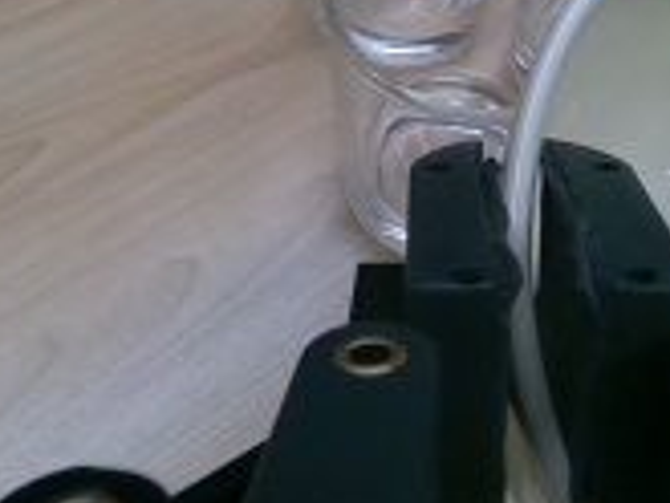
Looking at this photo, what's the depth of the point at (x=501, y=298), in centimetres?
7.8 cm
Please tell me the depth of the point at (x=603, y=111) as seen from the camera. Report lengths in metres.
0.124 m
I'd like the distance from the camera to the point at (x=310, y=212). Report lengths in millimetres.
272 mm
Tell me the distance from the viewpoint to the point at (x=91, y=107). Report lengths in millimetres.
288 mm
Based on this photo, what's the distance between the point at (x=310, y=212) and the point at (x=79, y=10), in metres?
0.113 m
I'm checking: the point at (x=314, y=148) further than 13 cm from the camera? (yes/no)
yes
